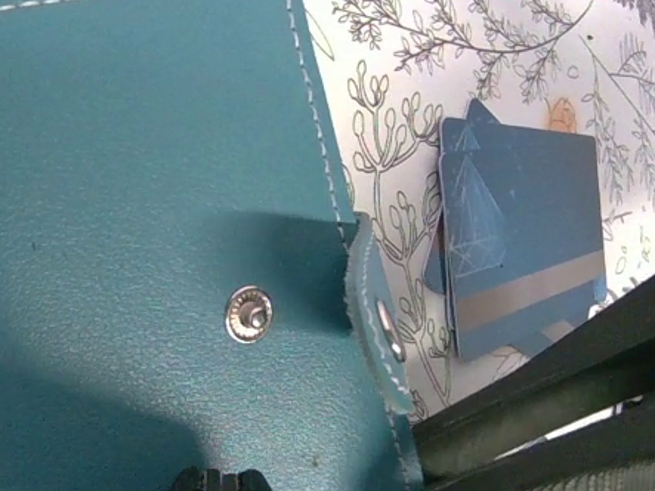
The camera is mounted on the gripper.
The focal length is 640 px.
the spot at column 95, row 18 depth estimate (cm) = 8.5
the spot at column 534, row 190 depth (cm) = 20.1
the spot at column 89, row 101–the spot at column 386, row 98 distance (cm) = 8.7
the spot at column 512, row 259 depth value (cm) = 19.2
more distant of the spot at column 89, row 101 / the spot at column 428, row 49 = spot at column 428, row 49
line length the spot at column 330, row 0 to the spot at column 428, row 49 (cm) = 3.5
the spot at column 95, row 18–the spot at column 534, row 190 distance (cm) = 14.8
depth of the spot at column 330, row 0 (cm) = 14.3
